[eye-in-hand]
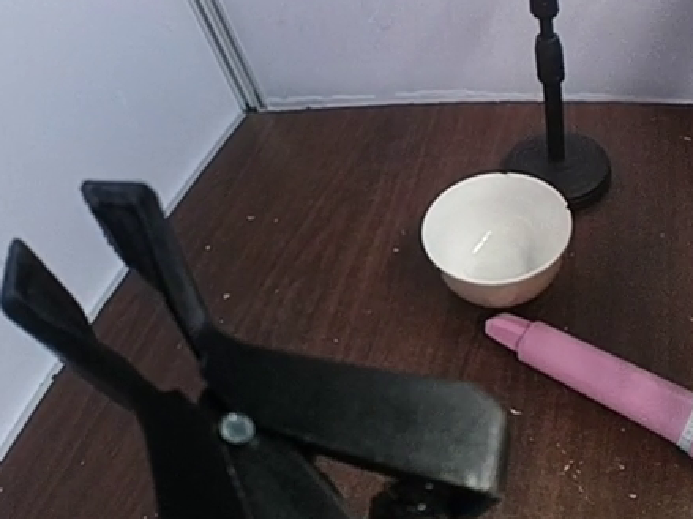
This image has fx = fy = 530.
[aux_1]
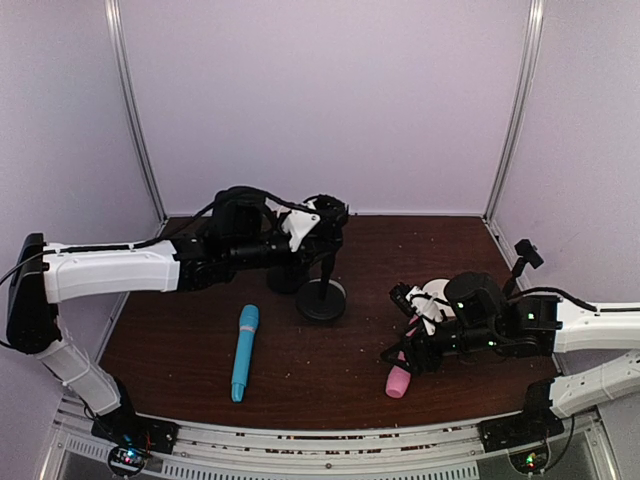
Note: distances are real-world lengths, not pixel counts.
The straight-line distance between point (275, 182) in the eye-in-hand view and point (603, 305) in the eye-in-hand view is 40 cm.
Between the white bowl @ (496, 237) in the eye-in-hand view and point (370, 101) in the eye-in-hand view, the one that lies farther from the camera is point (370, 101) in the eye-in-hand view.
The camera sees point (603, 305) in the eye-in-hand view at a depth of 39 cm.
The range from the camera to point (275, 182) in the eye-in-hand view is 63 cm.
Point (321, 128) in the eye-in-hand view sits 68 cm from the camera.
